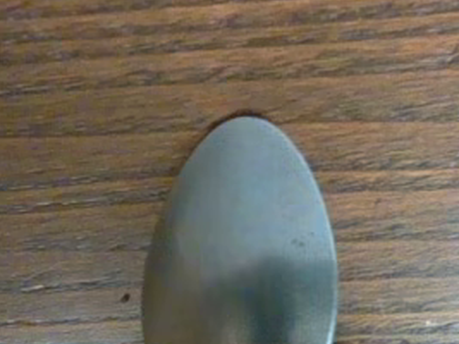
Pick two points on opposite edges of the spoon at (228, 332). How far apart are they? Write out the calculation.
Actual size ≈ 3.0 cm
Endpoints: (145, 332), (332, 332)
Size in the image = 332 - 145 = 187 px
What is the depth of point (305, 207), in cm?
8.2
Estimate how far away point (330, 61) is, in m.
0.079
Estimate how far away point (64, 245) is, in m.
0.088
